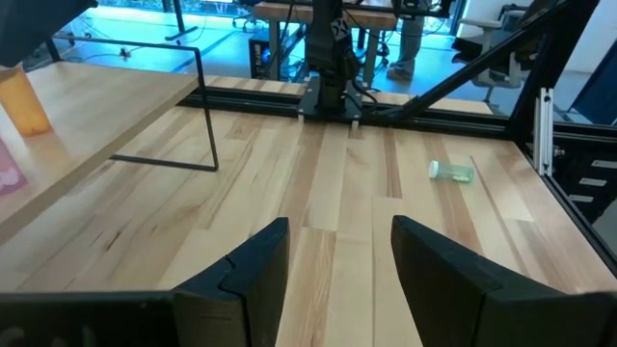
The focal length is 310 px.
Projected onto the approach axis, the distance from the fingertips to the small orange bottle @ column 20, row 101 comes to 15.7 centimeters.
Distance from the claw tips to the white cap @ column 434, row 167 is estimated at 42.3 centimeters.
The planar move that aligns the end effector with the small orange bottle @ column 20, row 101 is 24.5 centimeters to the left and 2.7 centimeters up.
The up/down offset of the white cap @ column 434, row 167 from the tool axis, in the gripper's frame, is 9.8 centimeters down.
